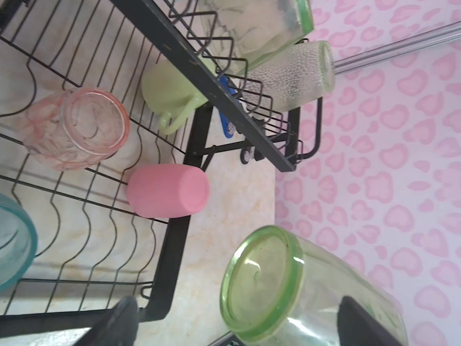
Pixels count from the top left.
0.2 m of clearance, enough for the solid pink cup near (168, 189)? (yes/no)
yes
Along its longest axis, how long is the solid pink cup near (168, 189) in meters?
approx. 0.120 m
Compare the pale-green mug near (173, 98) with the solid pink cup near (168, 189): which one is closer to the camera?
the solid pink cup
